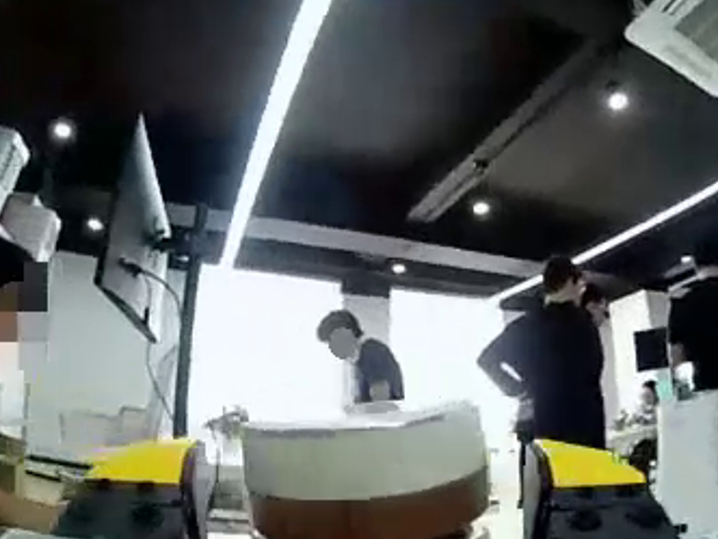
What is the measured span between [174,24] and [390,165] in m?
1.96

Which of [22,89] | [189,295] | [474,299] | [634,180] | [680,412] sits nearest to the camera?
[680,412]

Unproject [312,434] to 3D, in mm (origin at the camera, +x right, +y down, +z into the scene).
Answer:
(-10, 34, 90)

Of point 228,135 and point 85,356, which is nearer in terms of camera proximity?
point 228,135

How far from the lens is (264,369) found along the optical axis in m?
4.66

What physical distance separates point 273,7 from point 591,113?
7.343ft

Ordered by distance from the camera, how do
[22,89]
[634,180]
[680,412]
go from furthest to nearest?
[634,180]
[22,89]
[680,412]

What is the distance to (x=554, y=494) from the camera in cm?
8.3

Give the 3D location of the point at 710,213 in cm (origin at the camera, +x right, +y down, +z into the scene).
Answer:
(378.2, -54.3, 382.3)

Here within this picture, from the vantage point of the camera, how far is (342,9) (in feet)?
7.19

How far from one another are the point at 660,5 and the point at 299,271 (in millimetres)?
4375

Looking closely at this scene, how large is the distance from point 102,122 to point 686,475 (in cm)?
370.2

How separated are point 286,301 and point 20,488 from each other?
3.46 meters

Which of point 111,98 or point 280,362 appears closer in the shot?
point 111,98

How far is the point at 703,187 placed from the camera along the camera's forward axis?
340.9cm

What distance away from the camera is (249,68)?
2550 mm

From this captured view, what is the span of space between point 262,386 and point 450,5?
3.88 m

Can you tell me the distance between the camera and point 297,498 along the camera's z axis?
0.289 ft

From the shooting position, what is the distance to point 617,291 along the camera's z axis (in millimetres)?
5640

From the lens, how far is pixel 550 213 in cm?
413.2

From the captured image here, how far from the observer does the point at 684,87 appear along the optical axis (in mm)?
2388

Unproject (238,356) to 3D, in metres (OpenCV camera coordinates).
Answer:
(-1.246, 0.910, 4.599)
